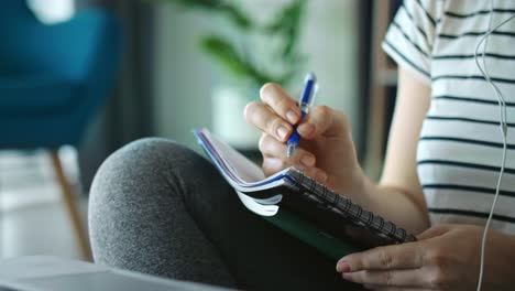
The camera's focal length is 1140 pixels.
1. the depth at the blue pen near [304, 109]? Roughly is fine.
126 centimetres
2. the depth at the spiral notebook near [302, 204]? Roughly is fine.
104 centimetres
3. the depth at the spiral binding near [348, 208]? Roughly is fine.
103 centimetres
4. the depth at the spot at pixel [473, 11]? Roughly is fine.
130 centimetres
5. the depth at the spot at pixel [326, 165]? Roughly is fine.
125 centimetres
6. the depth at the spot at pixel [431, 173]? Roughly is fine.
128 centimetres
